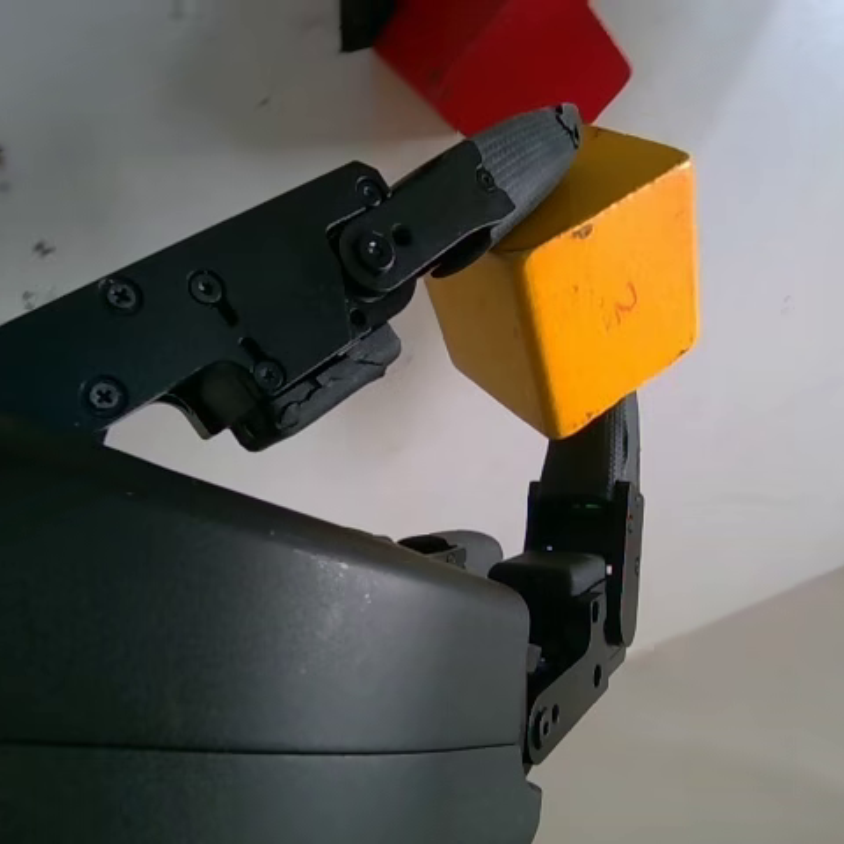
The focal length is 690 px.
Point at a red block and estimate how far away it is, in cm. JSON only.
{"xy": [486, 60], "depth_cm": 17.1}
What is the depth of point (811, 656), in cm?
56.3
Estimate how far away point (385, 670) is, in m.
0.07
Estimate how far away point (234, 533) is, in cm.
6.2
